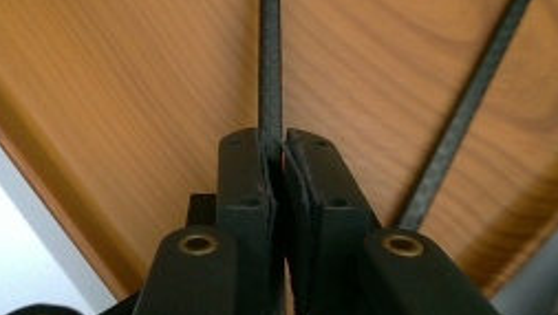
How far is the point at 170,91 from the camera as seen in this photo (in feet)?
0.414

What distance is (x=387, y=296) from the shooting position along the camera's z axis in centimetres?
6.4

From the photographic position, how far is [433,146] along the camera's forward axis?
13.9 centimetres

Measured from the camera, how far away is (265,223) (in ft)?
0.248

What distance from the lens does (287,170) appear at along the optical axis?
0.094 m

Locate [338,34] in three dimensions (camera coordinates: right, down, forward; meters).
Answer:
(0.017, -0.035, 0.140)

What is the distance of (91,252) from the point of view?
0.341 feet

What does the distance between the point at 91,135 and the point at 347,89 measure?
2.78 inches

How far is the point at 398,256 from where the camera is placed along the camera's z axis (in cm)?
7.0

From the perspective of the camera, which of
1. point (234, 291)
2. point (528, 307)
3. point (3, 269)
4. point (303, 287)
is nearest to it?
point (234, 291)

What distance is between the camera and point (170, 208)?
0.121 m

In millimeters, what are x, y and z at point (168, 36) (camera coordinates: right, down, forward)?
(-30, -33, 129)

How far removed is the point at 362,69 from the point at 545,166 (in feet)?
0.195

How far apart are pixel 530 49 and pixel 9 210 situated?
0.154 m

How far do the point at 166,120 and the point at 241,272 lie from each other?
0.060m

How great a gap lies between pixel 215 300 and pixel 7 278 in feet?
0.258

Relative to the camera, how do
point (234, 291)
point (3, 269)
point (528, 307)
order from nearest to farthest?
1. point (234, 291)
2. point (3, 269)
3. point (528, 307)

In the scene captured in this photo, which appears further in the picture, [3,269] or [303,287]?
[3,269]

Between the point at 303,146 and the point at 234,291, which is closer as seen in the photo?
the point at 234,291

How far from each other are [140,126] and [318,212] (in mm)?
65

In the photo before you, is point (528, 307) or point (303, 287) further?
point (528, 307)

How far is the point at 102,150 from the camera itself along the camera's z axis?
0.119 metres

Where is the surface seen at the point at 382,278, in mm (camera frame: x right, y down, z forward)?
(14, 16, 66)
